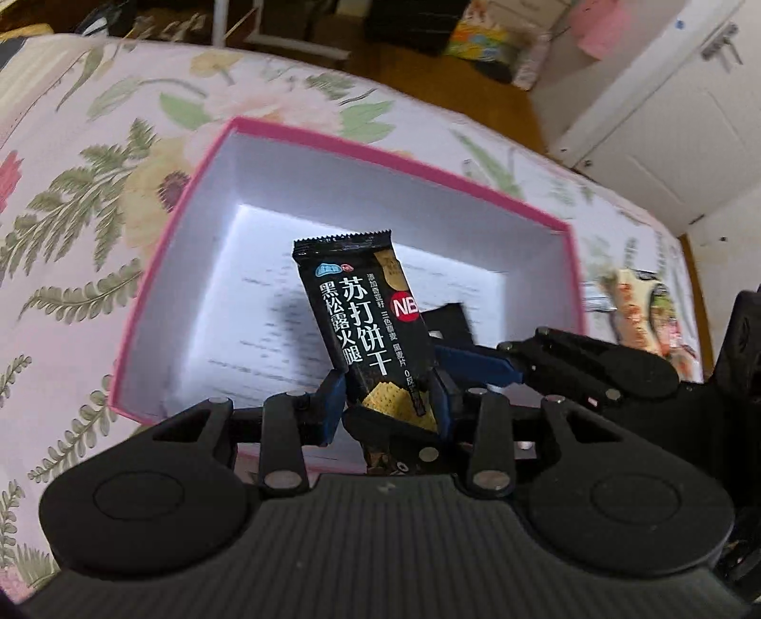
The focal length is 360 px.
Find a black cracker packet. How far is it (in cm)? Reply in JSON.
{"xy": [374, 329], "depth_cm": 17.1}
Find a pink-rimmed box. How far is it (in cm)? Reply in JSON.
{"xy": [223, 321], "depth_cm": 26.3}
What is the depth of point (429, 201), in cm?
27.5
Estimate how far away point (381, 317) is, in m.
0.175
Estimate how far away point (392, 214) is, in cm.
29.6
